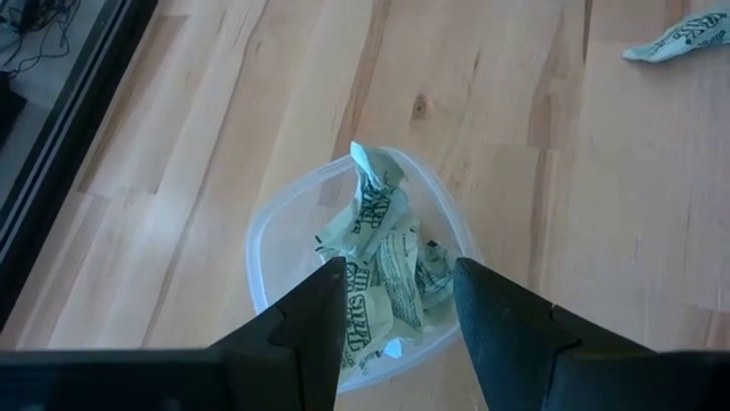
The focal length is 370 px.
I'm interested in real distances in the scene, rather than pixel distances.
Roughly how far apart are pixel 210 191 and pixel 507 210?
0.615 ft

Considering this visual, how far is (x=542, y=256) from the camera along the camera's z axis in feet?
0.559

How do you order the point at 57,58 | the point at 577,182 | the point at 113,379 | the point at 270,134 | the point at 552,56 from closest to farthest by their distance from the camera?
the point at 113,379 → the point at 577,182 → the point at 552,56 → the point at 270,134 → the point at 57,58

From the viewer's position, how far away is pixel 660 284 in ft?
0.499

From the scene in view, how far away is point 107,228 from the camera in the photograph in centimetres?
26.9

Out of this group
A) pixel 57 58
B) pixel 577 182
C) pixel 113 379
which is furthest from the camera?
pixel 57 58

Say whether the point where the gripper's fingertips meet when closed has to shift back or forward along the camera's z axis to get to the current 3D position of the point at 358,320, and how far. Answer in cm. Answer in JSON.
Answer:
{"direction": "forward", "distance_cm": 3.9}

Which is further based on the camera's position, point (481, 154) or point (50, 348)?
point (50, 348)

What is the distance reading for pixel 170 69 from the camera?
0.304 metres

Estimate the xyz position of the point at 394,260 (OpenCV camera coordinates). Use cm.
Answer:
(1.1, 2.2, 15.8)

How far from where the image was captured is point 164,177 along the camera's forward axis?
0.266m

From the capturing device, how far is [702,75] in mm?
172

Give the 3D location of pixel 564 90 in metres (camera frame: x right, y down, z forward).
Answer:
(0.102, -0.062, 0.192)

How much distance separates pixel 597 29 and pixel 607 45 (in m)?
0.012

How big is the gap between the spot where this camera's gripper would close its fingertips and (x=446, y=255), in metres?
0.062

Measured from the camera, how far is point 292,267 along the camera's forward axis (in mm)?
210

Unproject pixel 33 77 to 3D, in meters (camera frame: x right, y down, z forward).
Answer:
(-1.842, -0.726, 2.013)

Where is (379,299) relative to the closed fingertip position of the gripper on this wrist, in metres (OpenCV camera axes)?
(-0.006, 0.019, 0.045)

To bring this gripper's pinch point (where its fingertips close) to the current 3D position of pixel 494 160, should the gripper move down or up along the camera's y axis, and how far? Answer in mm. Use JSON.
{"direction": "up", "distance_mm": 44}

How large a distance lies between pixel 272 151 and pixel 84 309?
171 mm

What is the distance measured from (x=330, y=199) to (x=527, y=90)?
4.89 inches

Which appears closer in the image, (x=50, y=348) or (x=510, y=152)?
(x=510, y=152)

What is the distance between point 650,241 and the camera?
158 millimetres

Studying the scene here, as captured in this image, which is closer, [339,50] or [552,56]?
[552,56]

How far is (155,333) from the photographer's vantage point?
227mm

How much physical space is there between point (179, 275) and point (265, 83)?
14.3 cm

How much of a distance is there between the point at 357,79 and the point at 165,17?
0.710 ft
